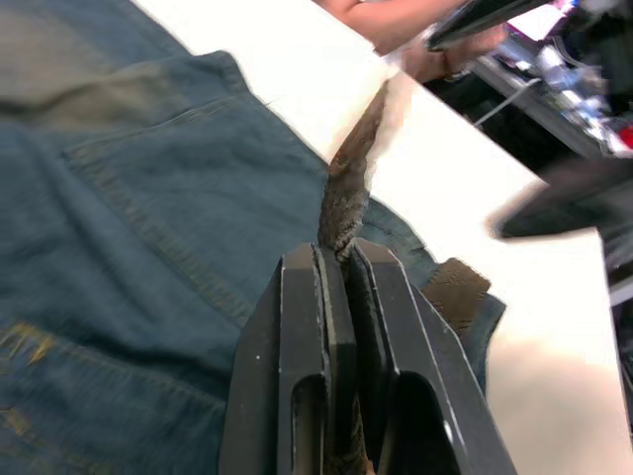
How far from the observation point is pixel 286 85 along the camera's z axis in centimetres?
41.9

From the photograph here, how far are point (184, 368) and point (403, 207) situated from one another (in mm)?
250

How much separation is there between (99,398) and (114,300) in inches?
1.99

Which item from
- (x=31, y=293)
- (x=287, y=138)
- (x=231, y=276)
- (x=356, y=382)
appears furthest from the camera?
(x=287, y=138)

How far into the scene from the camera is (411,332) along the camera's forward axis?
62 millimetres

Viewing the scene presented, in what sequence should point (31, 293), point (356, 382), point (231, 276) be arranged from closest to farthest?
point (356, 382) → point (31, 293) → point (231, 276)

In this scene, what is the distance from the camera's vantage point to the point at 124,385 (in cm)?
17.0

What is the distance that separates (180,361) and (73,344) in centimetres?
4.8

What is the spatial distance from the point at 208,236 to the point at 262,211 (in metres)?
0.054

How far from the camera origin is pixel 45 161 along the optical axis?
0.756ft

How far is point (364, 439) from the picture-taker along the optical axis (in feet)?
0.210

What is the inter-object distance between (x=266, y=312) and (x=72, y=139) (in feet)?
0.824

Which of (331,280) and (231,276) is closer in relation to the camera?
(331,280)

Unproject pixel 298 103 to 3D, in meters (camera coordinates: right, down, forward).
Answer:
(-0.018, -0.140, 0.408)

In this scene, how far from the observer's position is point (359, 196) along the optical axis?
0.086 meters

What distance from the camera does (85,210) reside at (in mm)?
223

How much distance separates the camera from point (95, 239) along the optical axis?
0.214 metres

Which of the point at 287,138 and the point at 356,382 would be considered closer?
the point at 356,382

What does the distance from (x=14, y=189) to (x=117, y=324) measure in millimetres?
99

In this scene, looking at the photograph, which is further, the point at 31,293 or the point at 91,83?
the point at 91,83

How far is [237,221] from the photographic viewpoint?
0.281 metres

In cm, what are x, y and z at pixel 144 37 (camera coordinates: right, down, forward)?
(-15.8, -18.5, 35.7)

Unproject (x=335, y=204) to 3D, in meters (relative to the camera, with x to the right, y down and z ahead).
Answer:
(0.005, -0.007, 0.088)
